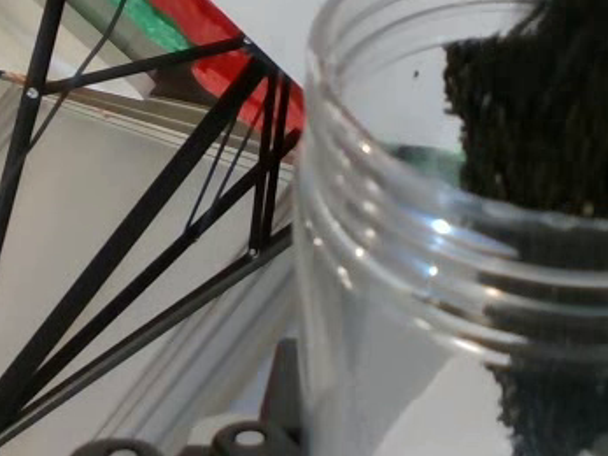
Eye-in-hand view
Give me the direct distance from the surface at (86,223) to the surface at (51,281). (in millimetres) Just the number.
116

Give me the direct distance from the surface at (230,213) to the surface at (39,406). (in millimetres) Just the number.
412

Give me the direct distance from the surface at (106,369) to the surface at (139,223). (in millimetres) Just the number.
126

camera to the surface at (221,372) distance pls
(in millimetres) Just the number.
1056

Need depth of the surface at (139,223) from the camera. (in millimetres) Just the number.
896

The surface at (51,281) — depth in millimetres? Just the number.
1782

